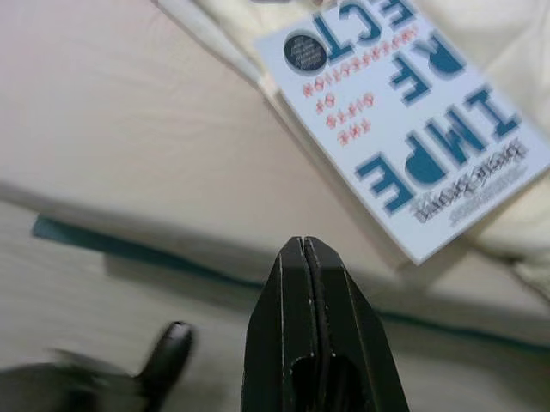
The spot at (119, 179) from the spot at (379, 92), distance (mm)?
240 mm.
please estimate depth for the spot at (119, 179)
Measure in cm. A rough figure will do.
32 cm.
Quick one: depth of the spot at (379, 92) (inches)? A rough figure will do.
11 in.
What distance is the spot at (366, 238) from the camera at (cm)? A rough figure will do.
30 cm.
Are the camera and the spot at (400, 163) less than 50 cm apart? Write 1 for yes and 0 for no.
1
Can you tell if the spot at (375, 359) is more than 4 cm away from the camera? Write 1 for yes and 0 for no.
1
